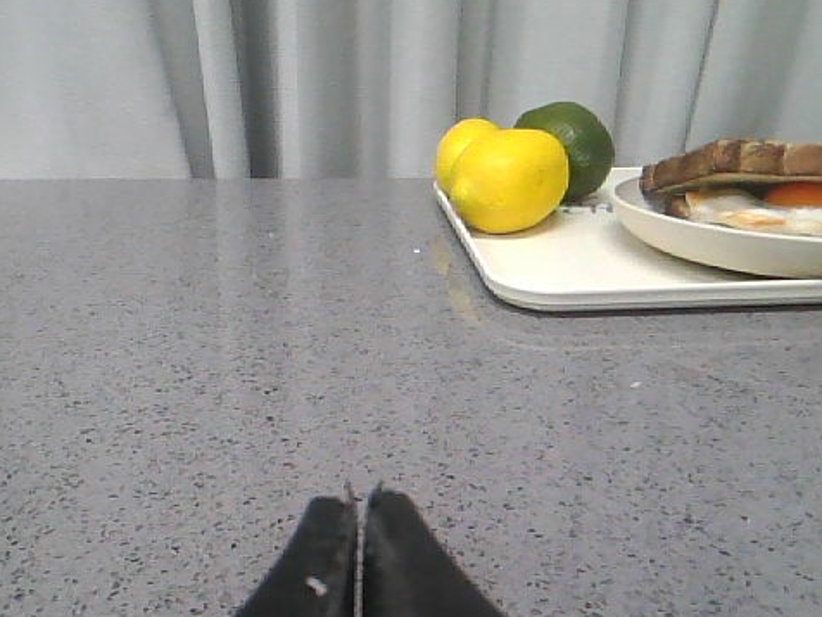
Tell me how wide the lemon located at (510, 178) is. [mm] About 74 millimetres.
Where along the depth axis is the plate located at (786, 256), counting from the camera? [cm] About 41.4 centimetres.
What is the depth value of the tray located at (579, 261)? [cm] About 48.3 centimetres.
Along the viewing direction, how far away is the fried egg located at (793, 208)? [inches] About 18.5 inches.
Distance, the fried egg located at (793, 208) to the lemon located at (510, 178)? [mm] About 154 millimetres.
